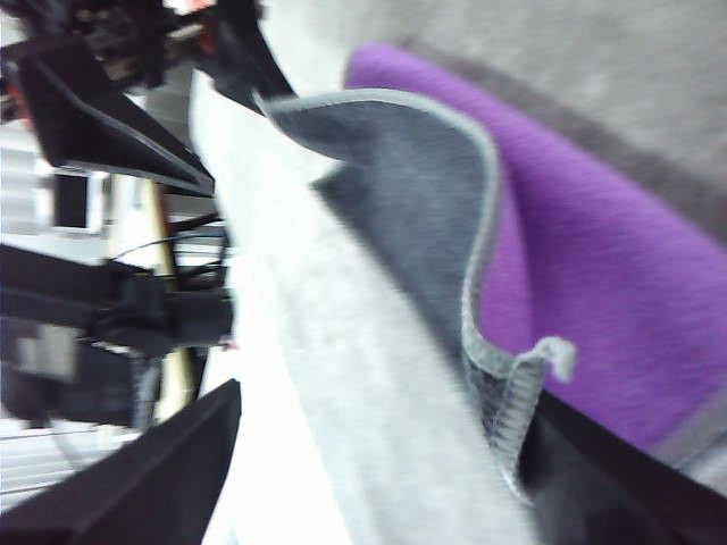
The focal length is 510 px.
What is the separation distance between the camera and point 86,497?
0.242 ft

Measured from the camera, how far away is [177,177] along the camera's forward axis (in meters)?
0.234

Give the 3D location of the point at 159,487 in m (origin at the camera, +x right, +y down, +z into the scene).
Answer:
(-0.035, 0.035, 0.084)

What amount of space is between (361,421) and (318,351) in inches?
2.92

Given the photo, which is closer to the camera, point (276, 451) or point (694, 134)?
point (694, 134)

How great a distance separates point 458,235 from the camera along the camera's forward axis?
0.227m

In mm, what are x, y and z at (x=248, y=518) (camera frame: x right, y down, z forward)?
(-120, 238, 496)

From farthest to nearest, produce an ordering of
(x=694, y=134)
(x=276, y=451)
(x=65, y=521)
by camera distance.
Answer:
(x=276, y=451), (x=694, y=134), (x=65, y=521)

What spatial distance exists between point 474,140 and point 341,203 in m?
0.131

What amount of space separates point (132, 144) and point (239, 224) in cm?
32.8

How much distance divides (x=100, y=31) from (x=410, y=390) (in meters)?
0.230

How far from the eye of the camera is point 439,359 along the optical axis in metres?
0.243

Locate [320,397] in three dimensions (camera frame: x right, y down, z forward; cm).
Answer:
(-3.7, 8.9, 35.9)

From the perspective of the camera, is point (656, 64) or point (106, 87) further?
point (106, 87)

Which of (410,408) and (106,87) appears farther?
(410,408)

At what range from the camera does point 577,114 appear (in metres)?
0.180

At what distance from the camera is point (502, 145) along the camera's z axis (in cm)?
18.9

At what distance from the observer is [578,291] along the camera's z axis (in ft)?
0.541

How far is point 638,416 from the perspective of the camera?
0.149 metres

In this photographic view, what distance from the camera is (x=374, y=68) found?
0.261 m

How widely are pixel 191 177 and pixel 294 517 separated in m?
0.282

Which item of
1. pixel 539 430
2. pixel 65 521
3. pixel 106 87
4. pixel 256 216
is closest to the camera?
pixel 65 521
